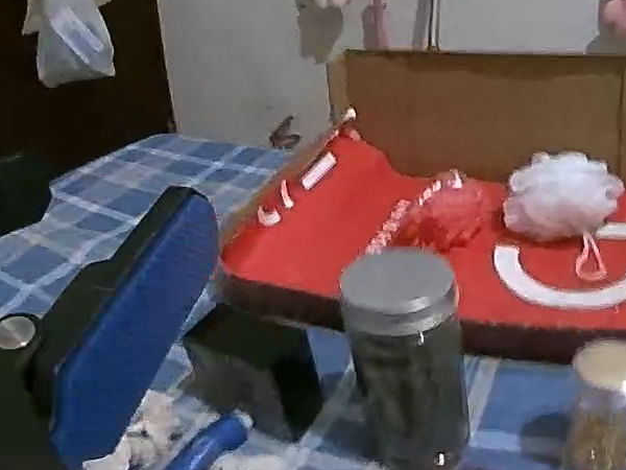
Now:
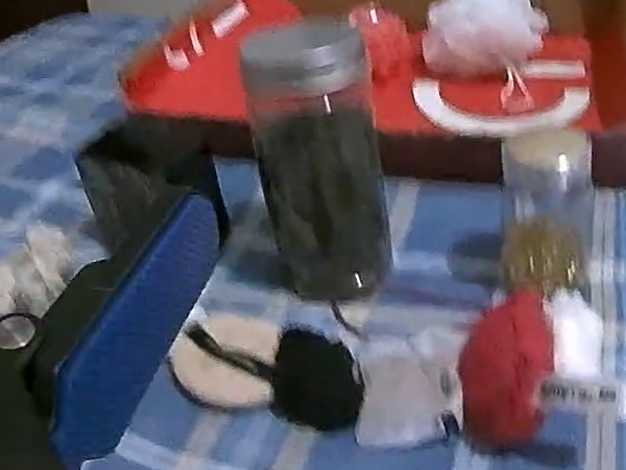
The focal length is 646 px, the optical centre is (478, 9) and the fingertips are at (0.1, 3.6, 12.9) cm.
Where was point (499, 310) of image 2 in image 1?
out of view
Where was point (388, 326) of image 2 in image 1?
out of view
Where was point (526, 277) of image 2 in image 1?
[587, 463]
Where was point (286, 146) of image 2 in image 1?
[382, 363]
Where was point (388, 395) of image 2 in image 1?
out of view
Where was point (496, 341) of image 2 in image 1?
out of view
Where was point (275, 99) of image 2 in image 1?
[376, 335]
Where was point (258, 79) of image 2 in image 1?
[360, 316]
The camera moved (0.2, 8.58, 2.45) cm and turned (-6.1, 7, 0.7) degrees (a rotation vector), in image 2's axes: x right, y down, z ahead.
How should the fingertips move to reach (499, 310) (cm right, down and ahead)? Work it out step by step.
Same point in image 1: out of view, so can't triangulate
Estimated depth ≈ 24.0 cm
Right of the camera ≈ 0.8 cm
Down from the camera ≈ 12.1 cm
Offset = (right, down, depth) - fingertips = (0.8, 12.1, 24.0) - (0.1, 3.6, 12.9) = (0.7, 8.5, 11.1) cm
Between the fingers? no
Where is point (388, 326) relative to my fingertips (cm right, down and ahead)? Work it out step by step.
Same point in image 1: out of view, so can't triangulate
Estimated depth ≈ 26.8 cm
Right of the camera ≈ -4.1 cm
Down from the camera ≈ 14.5 cm
Offset = (right, down, depth) - fingertips = (-4.1, 14.5, 26.8) - (0.1, 3.6, 12.9) = (-4.2, 10.9, 13.9) cm
Between the fingers? no
